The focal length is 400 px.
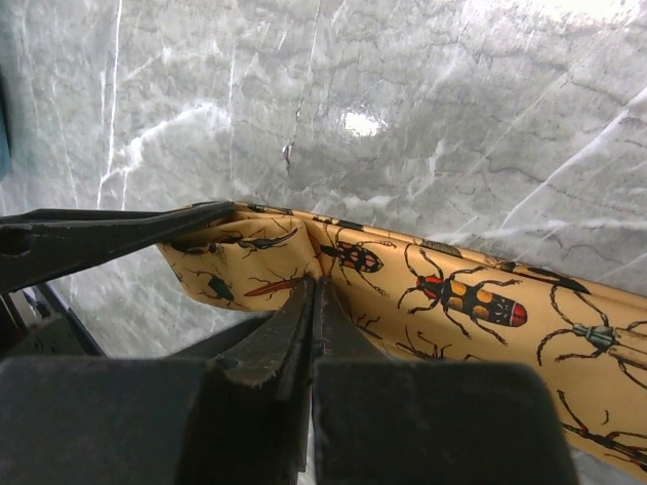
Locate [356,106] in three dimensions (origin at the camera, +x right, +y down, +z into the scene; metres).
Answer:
(0.010, -0.041, 0.122)

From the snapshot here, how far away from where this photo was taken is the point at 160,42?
0.585 ft

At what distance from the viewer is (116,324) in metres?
0.35

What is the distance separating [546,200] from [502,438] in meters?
0.08

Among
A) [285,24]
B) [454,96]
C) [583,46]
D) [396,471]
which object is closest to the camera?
[396,471]

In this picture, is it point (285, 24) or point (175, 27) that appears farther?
point (175, 27)

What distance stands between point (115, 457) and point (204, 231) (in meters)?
0.14

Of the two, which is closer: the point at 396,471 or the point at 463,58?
the point at 396,471

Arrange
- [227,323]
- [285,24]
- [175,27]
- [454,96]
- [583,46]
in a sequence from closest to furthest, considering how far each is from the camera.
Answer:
[583,46], [454,96], [285,24], [175,27], [227,323]

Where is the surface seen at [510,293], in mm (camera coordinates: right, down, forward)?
(46, 13, 98)

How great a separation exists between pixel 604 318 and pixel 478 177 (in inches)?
1.71

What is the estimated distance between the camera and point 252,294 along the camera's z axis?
0.15m

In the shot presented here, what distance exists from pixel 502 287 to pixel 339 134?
2.66 inches

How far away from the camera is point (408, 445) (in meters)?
0.03

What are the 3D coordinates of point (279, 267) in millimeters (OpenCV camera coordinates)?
(-16, 9, 145)

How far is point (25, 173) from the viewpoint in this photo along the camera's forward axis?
398mm

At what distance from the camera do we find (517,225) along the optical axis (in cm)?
10.1

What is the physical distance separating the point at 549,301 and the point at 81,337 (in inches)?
18.42

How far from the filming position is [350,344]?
0.09 meters

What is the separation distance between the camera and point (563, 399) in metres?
0.10

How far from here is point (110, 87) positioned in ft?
0.73

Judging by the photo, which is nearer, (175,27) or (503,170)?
(503,170)
